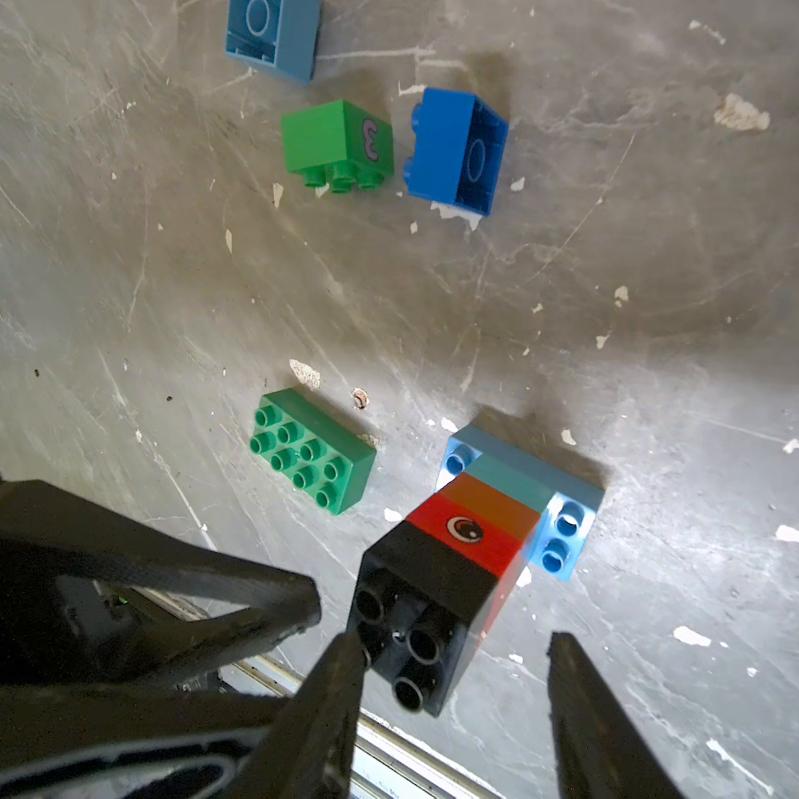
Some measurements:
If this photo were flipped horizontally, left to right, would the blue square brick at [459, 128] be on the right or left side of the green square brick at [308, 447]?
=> Left
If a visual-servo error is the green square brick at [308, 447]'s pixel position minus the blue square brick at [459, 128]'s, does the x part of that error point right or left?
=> Left
